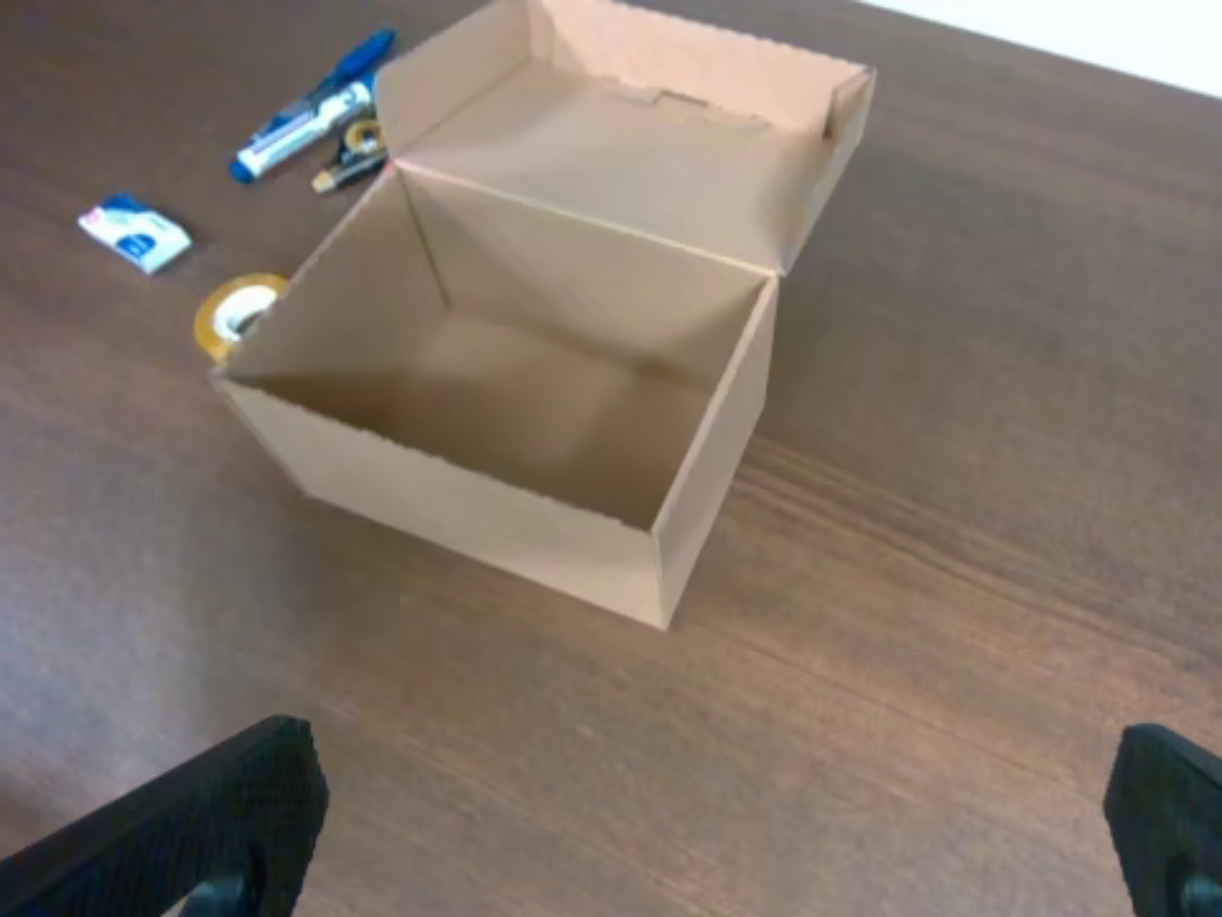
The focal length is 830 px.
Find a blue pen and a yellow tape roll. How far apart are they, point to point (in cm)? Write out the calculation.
Blue pen: pixel (337, 100), depth ≈ 53.2 cm
Yellow tape roll: pixel (212, 327), depth ≈ 43.8 cm
Difference across the image ≈ 16.3 cm
Depth difference = 53.2 − 43.8 = 9.4 cm
Distance = √(difference across the image² + depth difference²) = √(16.3² + 9.4²) = 18.8 cm
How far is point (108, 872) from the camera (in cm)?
6.3
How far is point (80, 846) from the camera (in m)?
0.064
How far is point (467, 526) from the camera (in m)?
0.354
